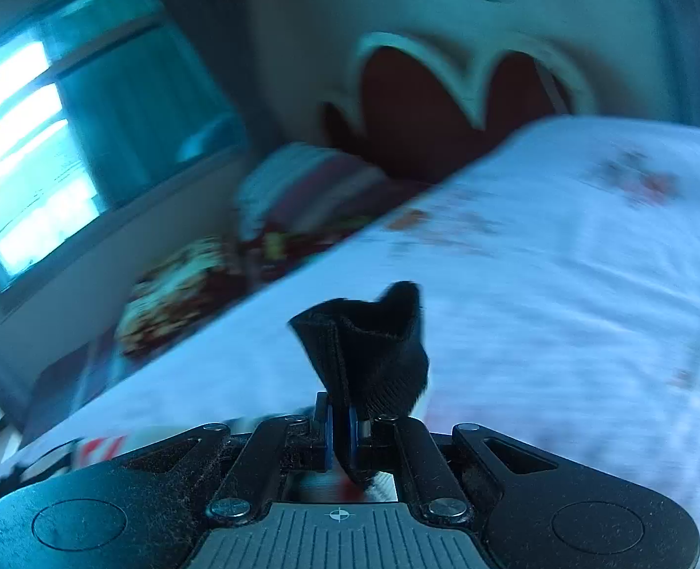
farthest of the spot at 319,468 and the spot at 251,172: The spot at 251,172.
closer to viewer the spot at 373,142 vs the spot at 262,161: The spot at 373,142.
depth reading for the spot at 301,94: 1.7 metres.
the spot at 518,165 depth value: 0.5 metres.
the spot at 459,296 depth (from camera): 0.3 metres.
